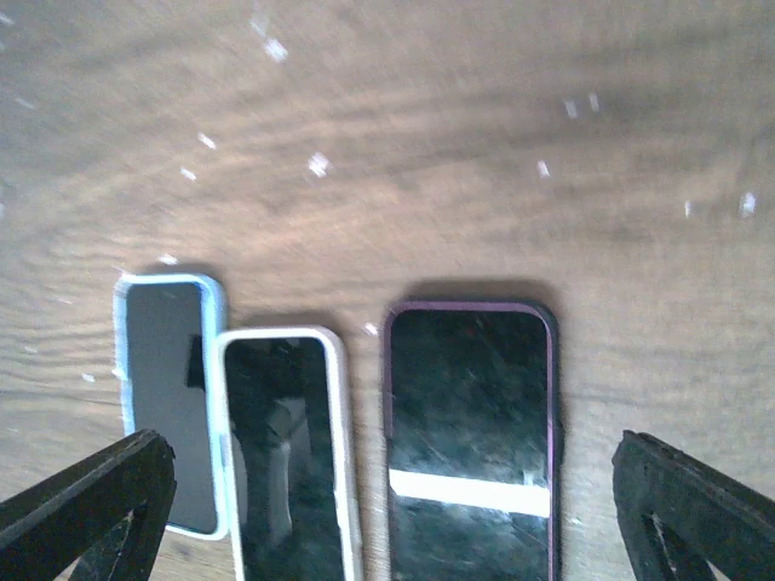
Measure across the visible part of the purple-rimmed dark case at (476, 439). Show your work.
True size ≈ 7.6 cm
Opposite edges: (386, 439), (562, 439)
Size in pixels = 562 - 386 = 176 px
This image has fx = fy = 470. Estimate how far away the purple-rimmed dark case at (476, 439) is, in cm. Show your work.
Distance from the camera = focal length · true size / size in pixels = 470 · 7.6 / 176 = 20.3 cm
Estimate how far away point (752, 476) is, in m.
0.17
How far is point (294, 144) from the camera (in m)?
0.24
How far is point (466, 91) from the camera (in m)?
0.20
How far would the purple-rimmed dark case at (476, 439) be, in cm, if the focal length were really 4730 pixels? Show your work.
Distance from the camera = focal length · true size / size in pixels = 4730 · 7.6 / 176 = 204.2 cm
